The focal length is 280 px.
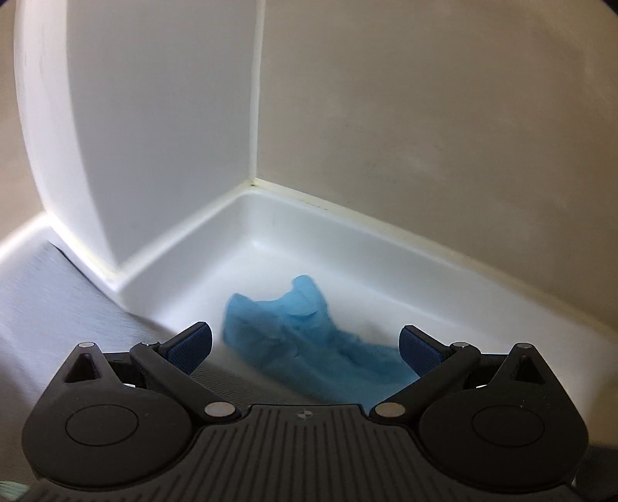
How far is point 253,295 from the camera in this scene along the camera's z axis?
0.643 feet

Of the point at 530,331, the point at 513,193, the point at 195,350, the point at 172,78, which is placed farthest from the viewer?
the point at 530,331

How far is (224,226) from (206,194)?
0.033 metres

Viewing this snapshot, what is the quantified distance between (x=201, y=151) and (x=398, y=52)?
0.148 meters

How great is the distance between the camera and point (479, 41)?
11.1 centimetres

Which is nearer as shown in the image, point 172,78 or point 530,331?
point 172,78

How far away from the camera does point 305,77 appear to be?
0.176 metres

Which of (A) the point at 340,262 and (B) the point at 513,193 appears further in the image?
(A) the point at 340,262

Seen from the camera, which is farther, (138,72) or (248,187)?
(248,187)

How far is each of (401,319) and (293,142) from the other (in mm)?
156

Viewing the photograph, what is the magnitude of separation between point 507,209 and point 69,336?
307 mm

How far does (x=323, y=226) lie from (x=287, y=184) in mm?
49

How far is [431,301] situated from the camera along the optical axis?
0.203 metres

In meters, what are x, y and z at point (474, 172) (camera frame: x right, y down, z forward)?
(0.112, -0.057, 0.162)

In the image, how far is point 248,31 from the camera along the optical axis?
0.160 meters

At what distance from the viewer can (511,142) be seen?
13.8cm

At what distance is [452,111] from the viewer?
14.7 centimetres

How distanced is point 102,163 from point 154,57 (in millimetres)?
66

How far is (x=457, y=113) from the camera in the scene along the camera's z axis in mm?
146

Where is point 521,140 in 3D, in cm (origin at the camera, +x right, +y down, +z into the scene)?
(13.7, -7.5, 13.3)

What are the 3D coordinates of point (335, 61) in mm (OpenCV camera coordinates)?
(20, -133, 160)

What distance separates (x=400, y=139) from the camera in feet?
0.573

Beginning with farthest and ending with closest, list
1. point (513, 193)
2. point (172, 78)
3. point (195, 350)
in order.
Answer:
point (513, 193) > point (172, 78) > point (195, 350)
